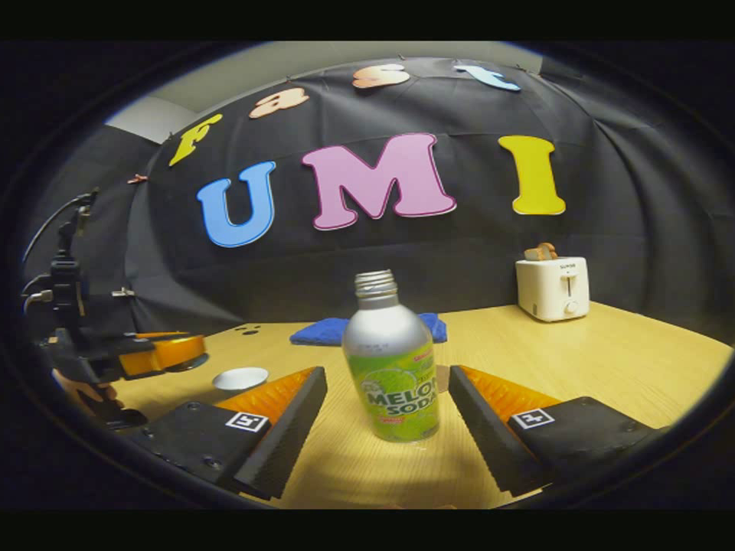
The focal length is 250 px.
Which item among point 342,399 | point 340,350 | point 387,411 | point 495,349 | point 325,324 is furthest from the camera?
point 325,324

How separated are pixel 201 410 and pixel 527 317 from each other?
0.605m

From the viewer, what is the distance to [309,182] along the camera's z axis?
68.4cm

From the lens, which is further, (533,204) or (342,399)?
(533,204)

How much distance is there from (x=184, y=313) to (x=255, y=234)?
43.9 centimetres

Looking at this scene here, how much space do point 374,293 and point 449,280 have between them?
1.753 ft

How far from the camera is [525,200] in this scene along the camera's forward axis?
0.571m

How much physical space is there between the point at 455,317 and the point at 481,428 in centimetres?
54.8

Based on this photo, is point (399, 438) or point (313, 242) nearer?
point (399, 438)

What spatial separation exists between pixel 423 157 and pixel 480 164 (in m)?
0.160

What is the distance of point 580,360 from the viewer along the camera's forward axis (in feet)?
0.782

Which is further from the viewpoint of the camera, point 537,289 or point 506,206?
point 506,206

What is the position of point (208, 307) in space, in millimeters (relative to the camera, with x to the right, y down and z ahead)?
(-579, 114, 777)

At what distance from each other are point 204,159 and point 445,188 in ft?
2.747

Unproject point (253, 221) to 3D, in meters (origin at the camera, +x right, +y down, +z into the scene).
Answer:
(-0.356, -0.200, 0.722)

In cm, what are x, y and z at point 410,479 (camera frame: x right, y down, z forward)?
(3.1, 17.1, 12.5)

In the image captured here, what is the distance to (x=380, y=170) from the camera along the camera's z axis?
64.0 cm

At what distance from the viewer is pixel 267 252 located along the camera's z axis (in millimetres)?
741

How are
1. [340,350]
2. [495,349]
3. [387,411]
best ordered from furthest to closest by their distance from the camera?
[340,350] > [495,349] > [387,411]

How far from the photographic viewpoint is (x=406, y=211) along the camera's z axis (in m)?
0.644

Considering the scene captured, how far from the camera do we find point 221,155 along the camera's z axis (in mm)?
706

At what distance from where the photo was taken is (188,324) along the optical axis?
0.747m

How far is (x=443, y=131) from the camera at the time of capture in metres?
0.595
